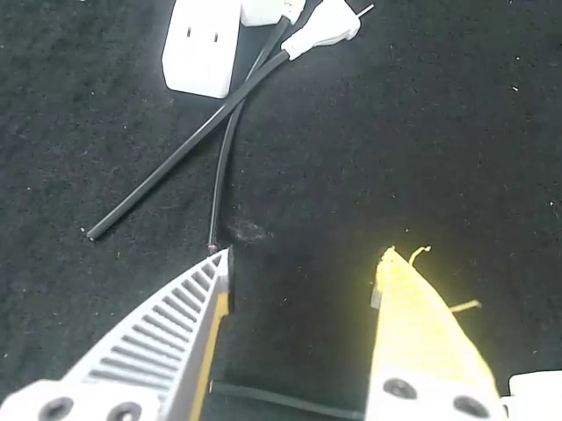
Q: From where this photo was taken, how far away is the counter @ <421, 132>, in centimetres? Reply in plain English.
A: In this image, the depth of the counter @ <421, 132> is roughly 20.5 centimetres.
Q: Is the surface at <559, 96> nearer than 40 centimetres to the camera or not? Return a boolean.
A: True
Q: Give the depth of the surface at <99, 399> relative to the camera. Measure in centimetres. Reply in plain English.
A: From the viewpoint of this photo, the surface at <99, 399> is 7.1 centimetres away.
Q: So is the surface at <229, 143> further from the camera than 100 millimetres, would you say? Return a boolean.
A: True
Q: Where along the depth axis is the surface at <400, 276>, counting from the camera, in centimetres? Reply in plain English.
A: Along the camera's viewing axis, the surface at <400, 276> is 10.2 centimetres out.
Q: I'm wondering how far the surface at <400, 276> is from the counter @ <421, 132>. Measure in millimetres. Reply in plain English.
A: The distance of the counter @ <421, 132> from the surface at <400, 276> is about 125 millimetres.
